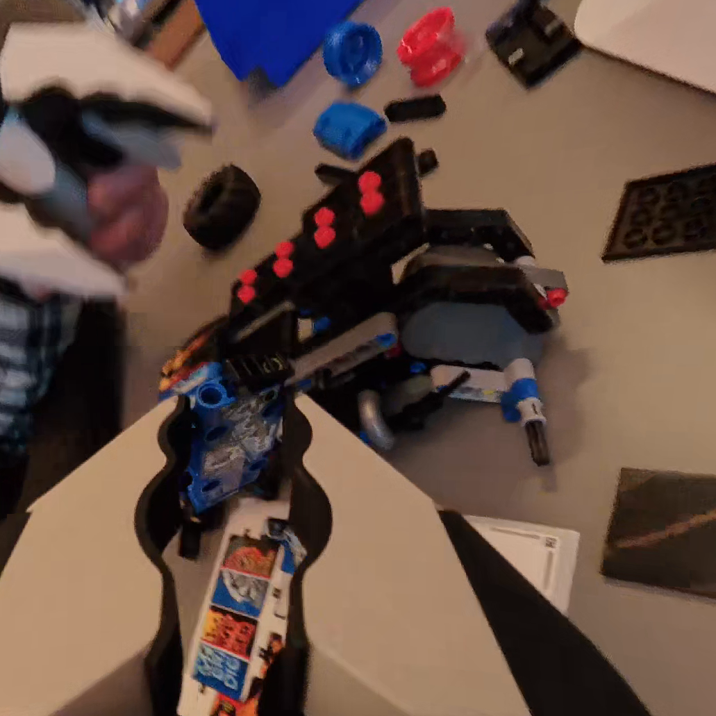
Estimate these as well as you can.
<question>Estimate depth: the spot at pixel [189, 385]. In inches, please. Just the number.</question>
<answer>5.7</answer>
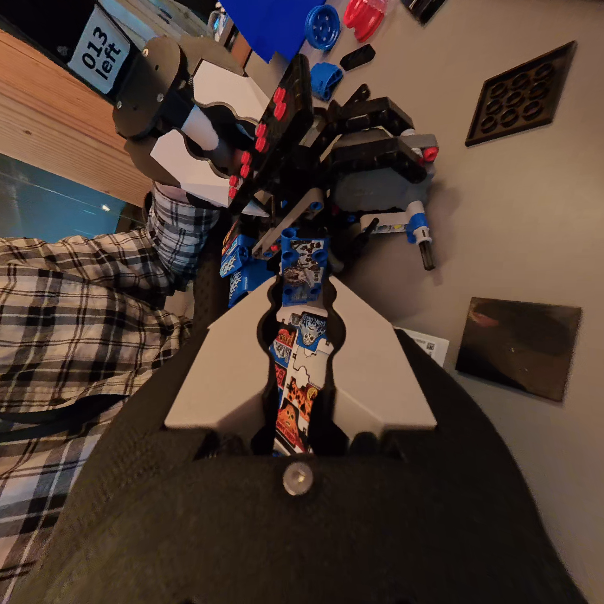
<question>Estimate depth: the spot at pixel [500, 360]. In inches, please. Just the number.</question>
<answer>3.9</answer>
